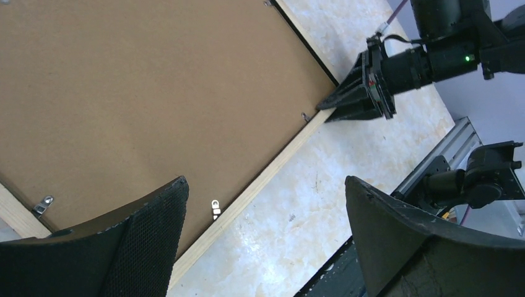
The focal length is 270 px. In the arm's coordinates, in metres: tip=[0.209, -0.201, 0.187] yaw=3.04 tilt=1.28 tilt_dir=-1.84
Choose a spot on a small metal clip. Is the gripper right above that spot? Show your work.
Small metal clip: at (39, 210)
Where the gripper would land: (192, 215)
Offset right in the image ≈ -0.130 m
Offset up in the image ≈ -0.004 m
Image right, in the arm's axes = (cos(yaw), sin(yaw)) = (cos(3.04), sin(3.04)) = (-0.995, 0.101)
Image up, in the arm's axes = (-sin(yaw), cos(yaw)) = (-0.101, -0.995)
Move = offset right × image right + offset up × image up = -0.130 × (-0.995, 0.101) + (-0.004) × (-0.101, -0.995) = (0.130, -0.009) m
New position = tip + move = (0.209, -0.201) + (0.130, -0.009) = (0.339, -0.210) m
Distance to move = √(0.130² + (-0.009)²) = 0.130 m
Lined up (within 0.02 m)? 0.130 ≥ 0.02, so no
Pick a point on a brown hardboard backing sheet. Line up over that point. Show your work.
Brown hardboard backing sheet: at (159, 90)
Where the gripper would land: (192, 215)
Offset right in the image ≈ -0.054 m
Offset up in the image ≈ 0.137 m
Image right, in the arm's axes = (cos(yaw), sin(yaw)) = (cos(3.04), sin(3.04)) = (-0.995, 0.101)
Image up, in the arm's axes = (-sin(yaw), cos(yaw)) = (-0.101, -0.995)
Move = offset right × image right + offset up × image up = -0.054 × (-0.995, 0.101) + 0.137 × (-0.101, -0.995) = (0.040, -0.142) m
New position = tip + move = (0.209, -0.201) + (0.040, -0.142) = (0.249, -0.343) m
Distance to move = √(0.040² + (-0.142)²) = 0.148 m
Lined up before the move (within 0.02 m)? 0.148 ≥ 0.02, so no
